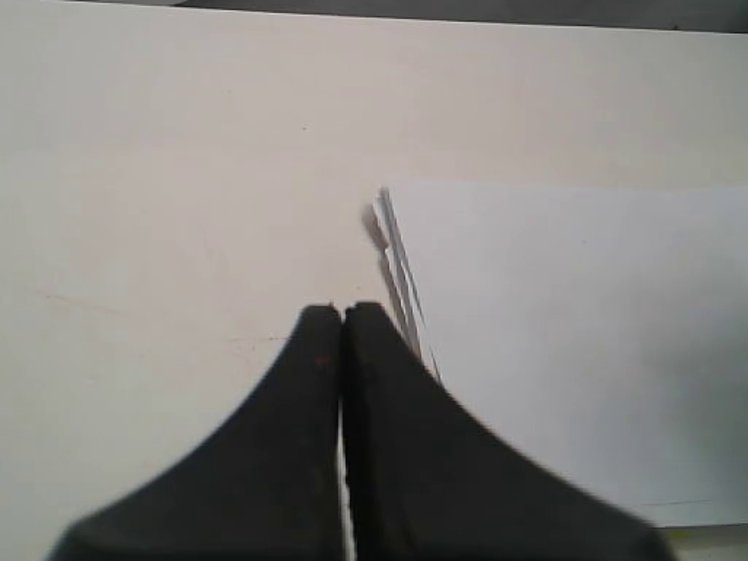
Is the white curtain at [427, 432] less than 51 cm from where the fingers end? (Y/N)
not in view

